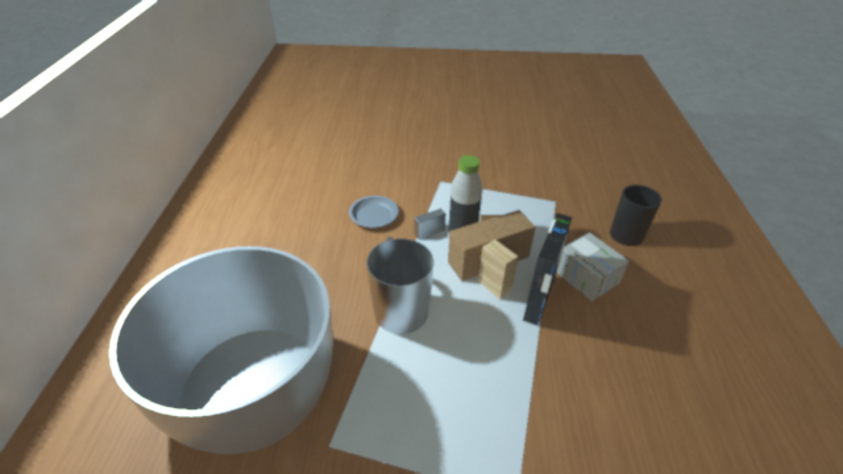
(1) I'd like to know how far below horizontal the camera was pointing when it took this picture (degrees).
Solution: 43
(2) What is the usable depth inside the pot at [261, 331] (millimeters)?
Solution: 131
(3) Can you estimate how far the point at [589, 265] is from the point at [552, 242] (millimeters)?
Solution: 114
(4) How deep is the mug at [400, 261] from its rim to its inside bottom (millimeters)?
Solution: 98
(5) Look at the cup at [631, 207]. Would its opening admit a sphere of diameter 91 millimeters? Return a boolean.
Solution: false
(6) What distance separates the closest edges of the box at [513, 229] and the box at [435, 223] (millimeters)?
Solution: 67
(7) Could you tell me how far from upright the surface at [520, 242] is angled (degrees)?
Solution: 0
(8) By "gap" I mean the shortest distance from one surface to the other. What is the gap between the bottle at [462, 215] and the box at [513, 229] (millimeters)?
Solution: 16
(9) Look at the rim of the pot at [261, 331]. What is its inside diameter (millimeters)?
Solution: 212
